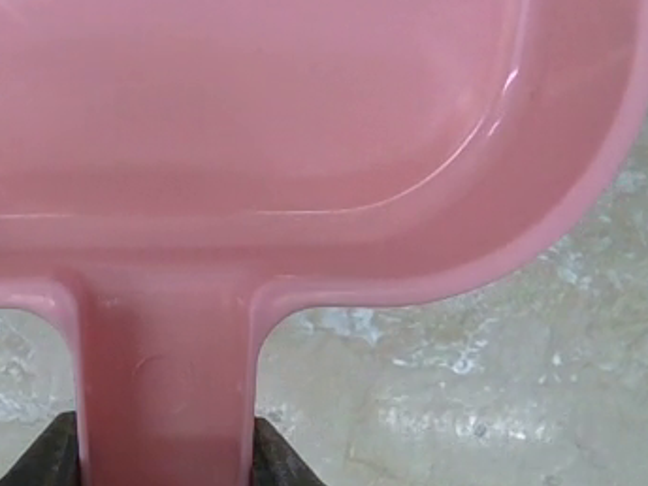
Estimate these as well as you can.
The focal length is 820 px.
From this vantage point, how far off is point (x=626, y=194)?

0.278 m

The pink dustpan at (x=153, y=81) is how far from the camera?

0.146 m

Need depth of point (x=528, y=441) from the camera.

0.286 m

